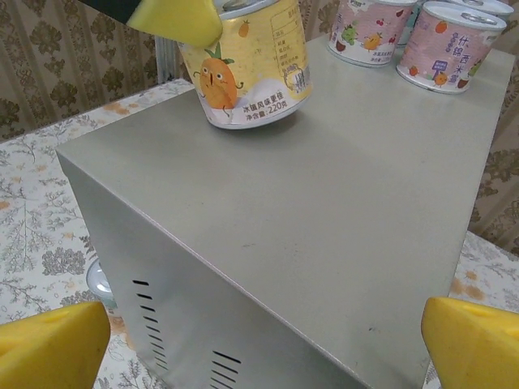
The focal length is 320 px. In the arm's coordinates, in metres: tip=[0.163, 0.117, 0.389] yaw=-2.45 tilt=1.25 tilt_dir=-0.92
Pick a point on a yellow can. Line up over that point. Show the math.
Yellow can: at (251, 79)
Spot straight below the gripper: (254, 352)
Gap right in the image ≈ -0.008 m
Gap up in the image ≈ 0.124 m
Image right, in the arm's axes = (cos(yaw), sin(yaw)) = (cos(-2.45), sin(-2.45)) = (-0.770, -0.638)
Image up, in the arm's axes = (-sin(yaw), cos(yaw)) = (0.638, -0.770)
Move = gap right · image right + gap up · image up = -0.008 · (-0.770, -0.638) + 0.124 · (0.638, -0.770) = (0.085, -0.090) m
Goal = tip + move = (0.163, 0.117) + (0.085, -0.090) = (0.248, 0.027) m
Distance to move = √(0.085² + (-0.090)²) = 0.124 m
Lined up before moving (within 0.02 m)? 0.124 ≥ 0.02, so no
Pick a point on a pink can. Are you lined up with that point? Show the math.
Pink can: at (368, 26)
Spot straight below the gripper: (254, 352)
Gap right in the image ≈ 0.105 m
Gap up in the image ≈ 0.290 m
Image right, in the arm's axes = (cos(yaw), sin(yaw)) = (cos(-2.45), sin(-2.45)) = (-0.770, -0.638)
Image up, in the arm's axes = (-sin(yaw), cos(yaw)) = (0.638, -0.770)
Move = gap right · image right + gap up · image up = 0.105 · (-0.770, -0.638) + 0.290 · (0.638, -0.770) = (0.104, -0.290) m
Goal = tip + move = (0.163, 0.117) + (0.104, -0.290) = (0.267, -0.173) m
Distance to move = √(0.104² + (-0.290)²) = 0.308 m
Lined up (within 0.02 m)? 0.308 ≥ 0.02, so no
